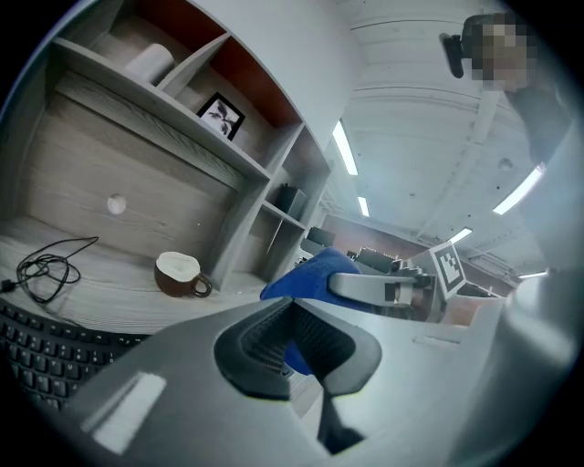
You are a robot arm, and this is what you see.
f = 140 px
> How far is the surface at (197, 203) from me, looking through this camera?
The surface at (197, 203) sits about 347 millimeters away.
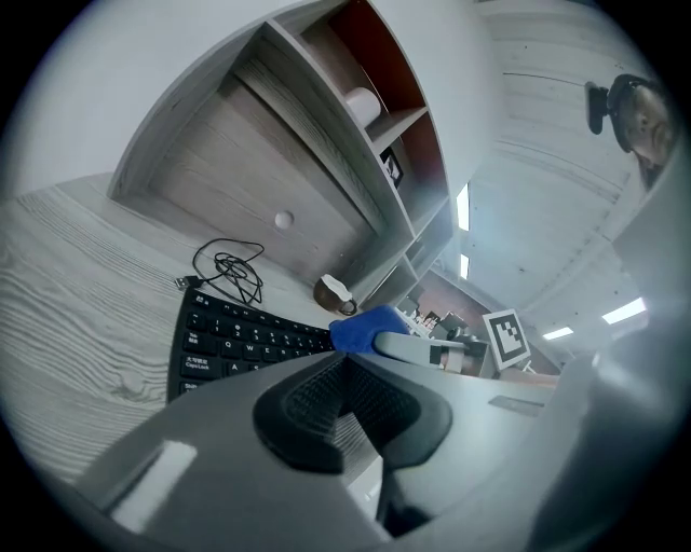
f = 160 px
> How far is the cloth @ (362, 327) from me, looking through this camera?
The cloth @ (362, 327) sits about 199 millimeters away.
